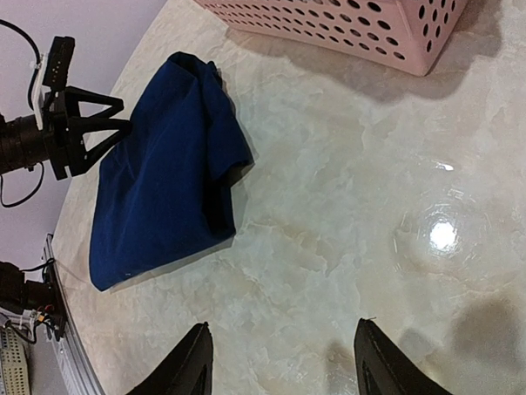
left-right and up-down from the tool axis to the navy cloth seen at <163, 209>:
left by 99 mm, then down by 32 mm
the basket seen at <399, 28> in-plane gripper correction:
right by 67 mm, then up by 107 mm
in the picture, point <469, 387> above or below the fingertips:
below
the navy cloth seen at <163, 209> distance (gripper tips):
179 mm
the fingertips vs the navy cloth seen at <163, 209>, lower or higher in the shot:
lower
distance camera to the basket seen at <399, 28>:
143 mm
